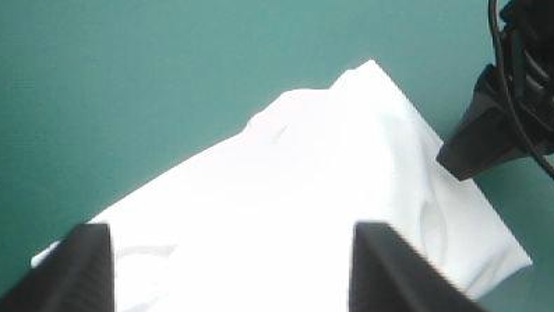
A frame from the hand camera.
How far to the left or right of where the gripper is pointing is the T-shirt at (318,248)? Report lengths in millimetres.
right by 58 mm

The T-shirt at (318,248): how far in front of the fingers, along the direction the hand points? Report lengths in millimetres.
281 mm

